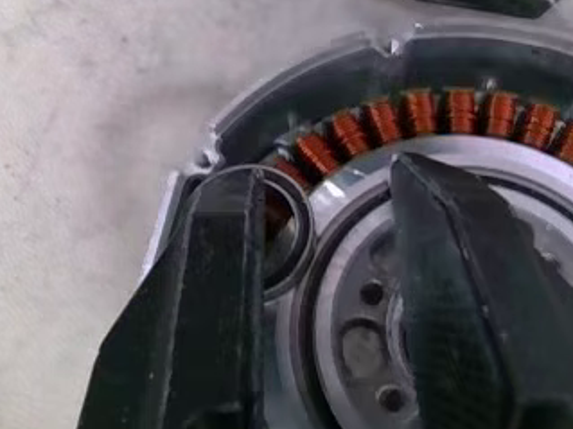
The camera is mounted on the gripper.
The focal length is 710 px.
**Question:** Looking at this photo, is the point at (70, 144) or the point at (212, 210) farther from where the picture was taken?
**Answer:** the point at (70, 144)

**Question:** which one is more distant the point at (284, 92) or the point at (512, 279)
**Answer:** the point at (284, 92)

**Question:** What's the range from the camera to the point at (202, 315)?
**Answer:** about 6.9 centimetres

**Question:** how far apart the point at (212, 210) and the point at (284, 92)
**Answer:** about 3.5 centimetres

**Question:** The point at (227, 196) is how far from the camera?
**Answer:** about 9.0 centimetres

**Question:** Give the depth of the point at (70, 192) relative to the camera.
**Answer:** about 13.7 centimetres

